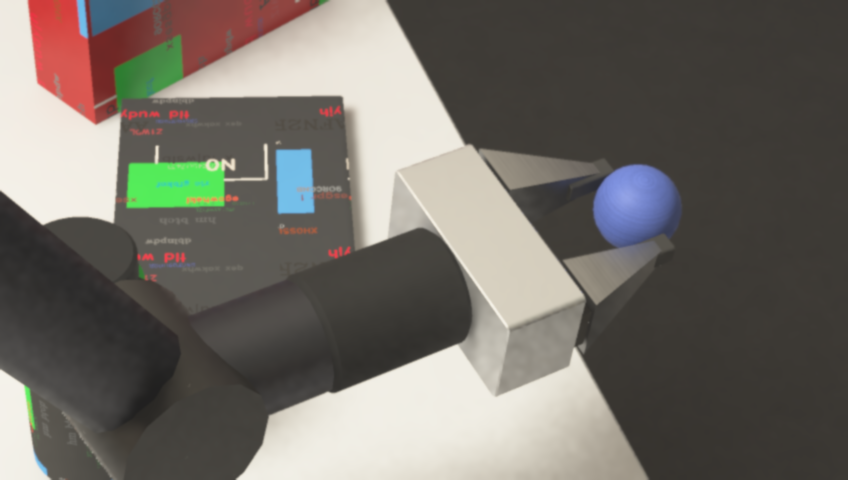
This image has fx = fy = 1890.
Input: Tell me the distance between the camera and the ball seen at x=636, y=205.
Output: The camera is 841 mm from the ball seen at x=636, y=205.
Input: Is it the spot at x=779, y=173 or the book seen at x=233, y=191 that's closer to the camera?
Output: The book seen at x=233, y=191 is nearer the lens.
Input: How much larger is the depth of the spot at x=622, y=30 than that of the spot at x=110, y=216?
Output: 1657 mm farther.
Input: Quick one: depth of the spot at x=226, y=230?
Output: Somewhere near 1077 mm.
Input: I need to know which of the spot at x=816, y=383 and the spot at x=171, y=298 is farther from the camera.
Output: My answer is the spot at x=816, y=383.
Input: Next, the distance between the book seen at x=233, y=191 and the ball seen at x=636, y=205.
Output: It comes to 333 mm.
